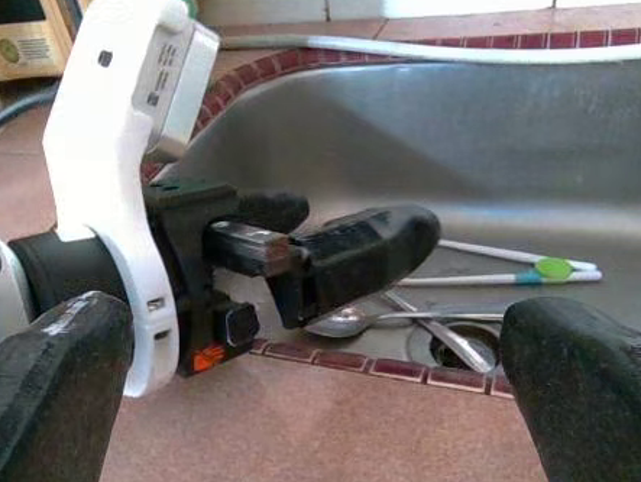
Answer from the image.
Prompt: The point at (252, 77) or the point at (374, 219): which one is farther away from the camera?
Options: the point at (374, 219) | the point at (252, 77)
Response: the point at (252, 77)

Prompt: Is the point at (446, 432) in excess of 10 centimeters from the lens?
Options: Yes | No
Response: Yes

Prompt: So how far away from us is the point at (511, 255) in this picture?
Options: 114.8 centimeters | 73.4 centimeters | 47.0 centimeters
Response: 47.0 centimeters

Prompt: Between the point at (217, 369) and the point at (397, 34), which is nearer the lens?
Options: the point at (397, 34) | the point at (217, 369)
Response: the point at (217, 369)

